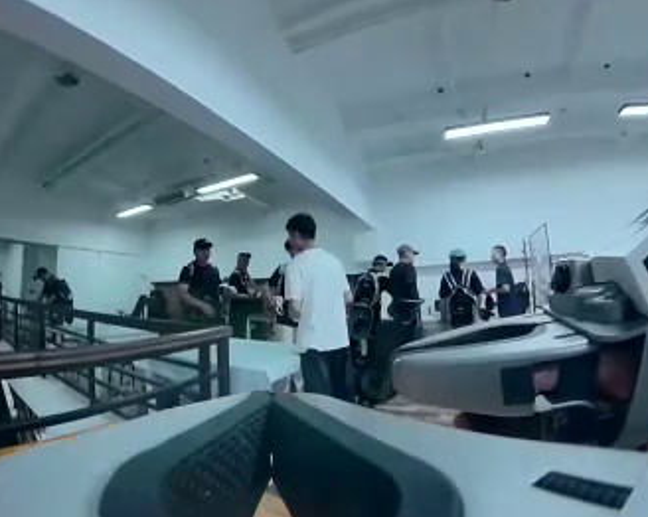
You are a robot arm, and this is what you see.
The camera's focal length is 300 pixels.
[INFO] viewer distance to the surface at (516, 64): 2.92 m
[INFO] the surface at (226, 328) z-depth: 1.57 m
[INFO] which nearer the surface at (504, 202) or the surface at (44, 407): The surface at (44, 407)
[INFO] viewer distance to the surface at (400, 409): 2.90 m
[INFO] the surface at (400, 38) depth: 2.63 m
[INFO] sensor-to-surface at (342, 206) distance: 3.60 m
